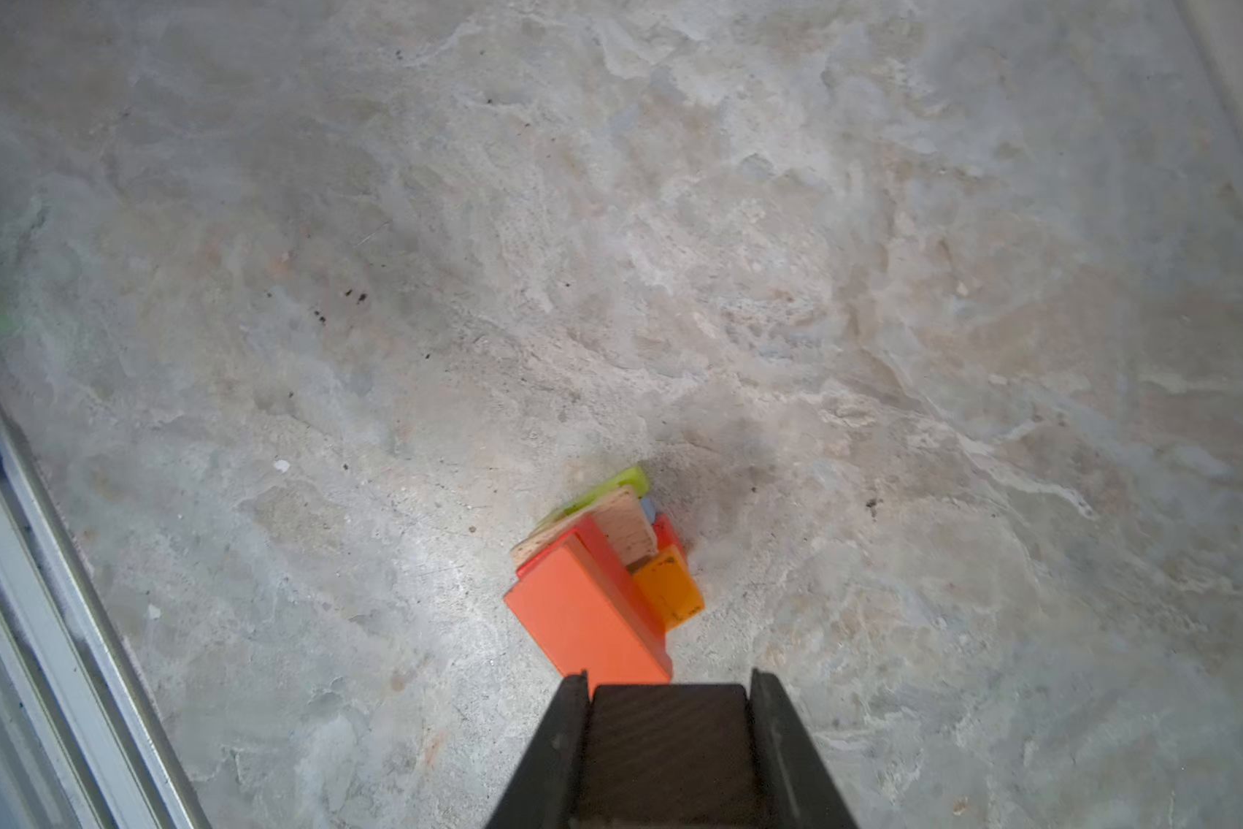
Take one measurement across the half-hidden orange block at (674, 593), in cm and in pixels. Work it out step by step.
Real span ~ 2.9 cm
Edge pixels: (652, 559), (689, 617)
Apparent span = sqrt((689 - 652)**2 + (617 - 559)**2) = 69 px
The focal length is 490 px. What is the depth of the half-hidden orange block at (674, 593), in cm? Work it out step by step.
Depth = focal length * real span / apparent span = 490 * 2.9 / 69 = 20.6 cm
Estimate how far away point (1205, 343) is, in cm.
29.3
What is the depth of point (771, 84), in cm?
29.0
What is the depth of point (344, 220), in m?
0.289
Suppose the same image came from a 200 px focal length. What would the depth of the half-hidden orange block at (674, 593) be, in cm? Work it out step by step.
Depth = focal length * real span / apparent span = 200 * 2.9 / 69 = 8.4 cm
